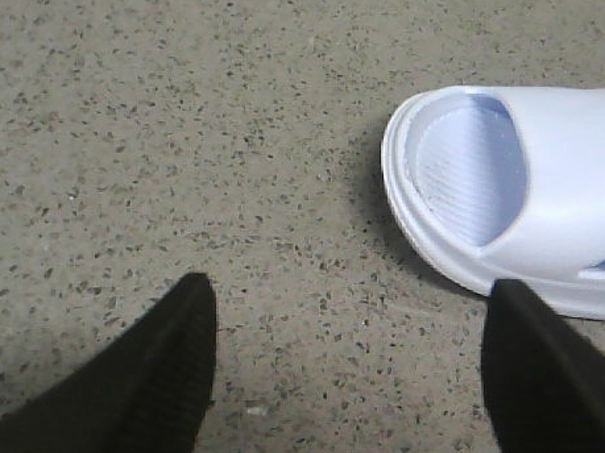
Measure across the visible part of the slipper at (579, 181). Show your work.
True size: about 9.0 cm
Edge pixels: (579, 90), (579, 316)
Size in pixels = 316 - 90 = 226 px
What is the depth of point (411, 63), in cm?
31.2
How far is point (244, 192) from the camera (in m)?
0.242
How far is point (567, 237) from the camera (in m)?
0.225
